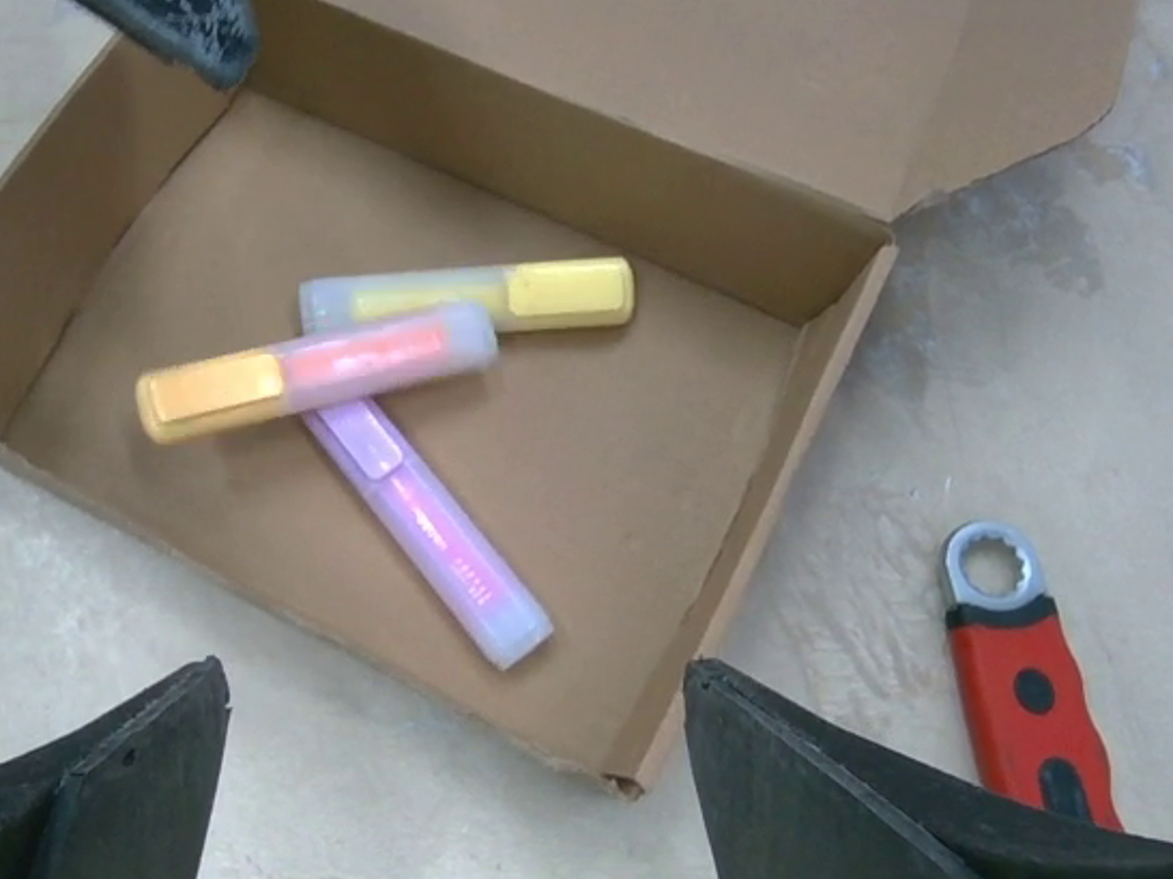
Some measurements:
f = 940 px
(1) Which of the yellow highlighter seen at column 548, row 295 or the purple highlighter seen at column 454, row 555 sits with a smaller gap to the image's lower border?
Solution: the purple highlighter
(2) With y measured downward from the top of the image, whose center has the lower y number, the yellow highlighter seen at column 548, row 295 or the purple highlighter seen at column 454, row 555?
Solution: the yellow highlighter
